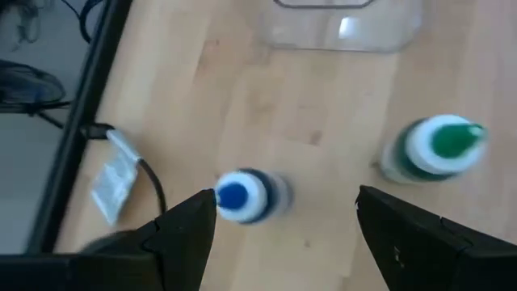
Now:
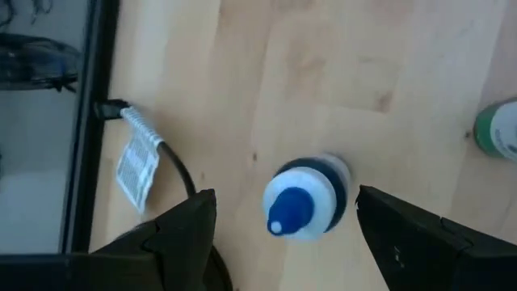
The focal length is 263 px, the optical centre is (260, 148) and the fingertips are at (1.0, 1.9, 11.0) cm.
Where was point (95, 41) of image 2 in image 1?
[92, 72]
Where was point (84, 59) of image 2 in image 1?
[79, 86]
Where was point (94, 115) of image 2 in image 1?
[81, 135]
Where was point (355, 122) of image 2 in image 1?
[295, 151]
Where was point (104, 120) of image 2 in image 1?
[89, 139]
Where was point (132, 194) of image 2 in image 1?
[105, 206]
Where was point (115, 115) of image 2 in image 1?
[100, 136]
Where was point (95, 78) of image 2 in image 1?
[86, 104]
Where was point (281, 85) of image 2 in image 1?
[242, 120]
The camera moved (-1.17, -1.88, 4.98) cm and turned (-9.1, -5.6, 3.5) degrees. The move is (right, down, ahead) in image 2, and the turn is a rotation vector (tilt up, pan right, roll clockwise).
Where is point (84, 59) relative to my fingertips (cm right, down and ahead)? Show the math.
Same point in image 1: (79, 86)
Lens distortion: small
Corrected for the turn = (79, 86) rotated by (9.1, 5.6, -3.5) degrees = (103, 56)
Shift in x = 103 - 84 = 19 px
Pixels from centre = 103 - 260 = -157 px
Depth = (focal length · move right - pixels from centre · move ahead) / shift = (263 · (-1.17) - (-157) · 4.98) / 19 = (-307.71 - (-781.86)) / 19 = 474.15 / 19 = 25.0 cm
Right of the camera ≈ -17.1 cm
Down from the camera ≈ -8.6 cm
From the fingertips = (right, down, depth) - fingertips = (-17.1, -8.6, 25.0) - (1.0, 1.9, 11.0) = (-18.1, -10.5, 14.0) cm
Would the fingertips close on that exact spot? no
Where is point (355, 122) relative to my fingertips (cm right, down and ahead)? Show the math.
Same point in image 1: (295, 151)
Lens distortion: small
Corrected for the turn = (295, 151) rotated by (9.1, 5.6, -3.5) degrees = (321, 106)
Shift in x = 321 - 355 = -34 px
Pixels from centre = 321 - 260 = 61 px
Depth = (focal length · move right - pixels from centre · move ahead) / shift = (263 · (-1.17) - 61 · 4.98) / (-34) = (-307.71 - 303.78) / (-34) = -611.49 / (-34) = 18.0 cm
Right of the camera = (x - centre x) · depth / focal length = (355 - 260) · 18.0 / 263 = 6.5 cm
Down from the camera = (y - centre y) · depth / focal length = (122 - 148) · 18.0 / 263 = -1.8 cm
From the fingertips = (right, down, depth) - fingertips = (6.5, -1.8, 18.0) - (1.0, 1.9, 11.0) = (5.5, -3.7, 7.0) cm
Would the fingertips close on that exact spot? no
